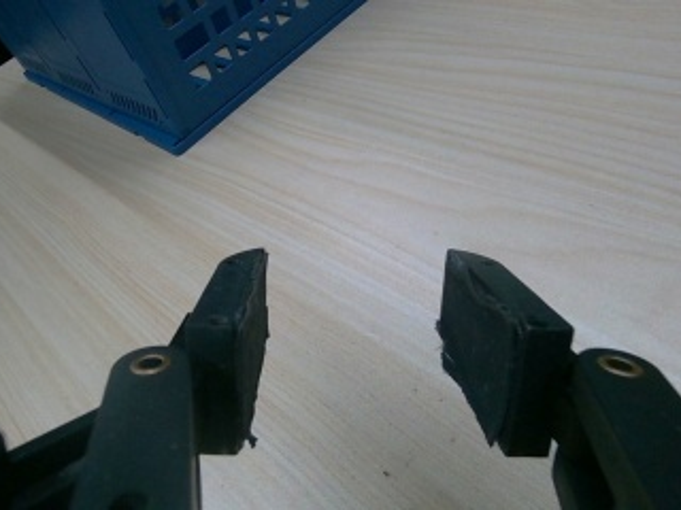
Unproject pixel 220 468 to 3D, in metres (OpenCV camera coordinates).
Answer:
(-0.039, 0.070, 0.149)

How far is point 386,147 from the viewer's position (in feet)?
0.75

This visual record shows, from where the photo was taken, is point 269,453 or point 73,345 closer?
point 269,453

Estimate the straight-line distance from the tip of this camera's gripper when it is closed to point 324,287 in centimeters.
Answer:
7.3

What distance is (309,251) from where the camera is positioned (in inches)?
7.78

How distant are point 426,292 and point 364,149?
0.09 metres

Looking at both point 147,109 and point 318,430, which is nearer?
point 318,430

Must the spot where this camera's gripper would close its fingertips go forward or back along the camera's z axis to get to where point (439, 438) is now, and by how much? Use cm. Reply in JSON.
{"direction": "forward", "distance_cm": 2.9}

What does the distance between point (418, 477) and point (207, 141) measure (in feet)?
0.69

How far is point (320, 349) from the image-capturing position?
0.552 ft

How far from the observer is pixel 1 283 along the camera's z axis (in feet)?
0.75

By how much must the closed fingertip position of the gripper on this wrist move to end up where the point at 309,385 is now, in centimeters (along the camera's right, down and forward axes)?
(-1.3, 3.9, 4.7)

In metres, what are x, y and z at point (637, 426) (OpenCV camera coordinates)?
(0.036, 0.021, 0.057)

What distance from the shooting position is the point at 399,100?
0.25 m

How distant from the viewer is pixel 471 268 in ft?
0.30

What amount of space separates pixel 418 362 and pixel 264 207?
10.7 centimetres

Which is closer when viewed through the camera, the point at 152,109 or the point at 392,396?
the point at 392,396

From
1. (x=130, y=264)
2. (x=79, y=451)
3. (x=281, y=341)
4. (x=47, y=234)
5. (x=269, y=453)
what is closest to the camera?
(x=79, y=451)

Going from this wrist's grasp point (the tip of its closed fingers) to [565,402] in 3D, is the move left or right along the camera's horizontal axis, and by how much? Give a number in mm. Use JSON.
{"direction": "right", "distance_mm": 32}

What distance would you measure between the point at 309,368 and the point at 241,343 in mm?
95

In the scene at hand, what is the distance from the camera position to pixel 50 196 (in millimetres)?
268

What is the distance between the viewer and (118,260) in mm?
220

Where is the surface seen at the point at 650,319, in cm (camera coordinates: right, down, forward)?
(9.7, 2.0, 15.1)

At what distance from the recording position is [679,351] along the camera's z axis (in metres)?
0.14

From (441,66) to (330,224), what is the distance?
12.3 centimetres

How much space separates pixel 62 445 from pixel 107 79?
270mm

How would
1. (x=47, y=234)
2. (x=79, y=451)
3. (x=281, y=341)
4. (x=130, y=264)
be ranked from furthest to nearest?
(x=47, y=234) > (x=130, y=264) > (x=281, y=341) > (x=79, y=451)
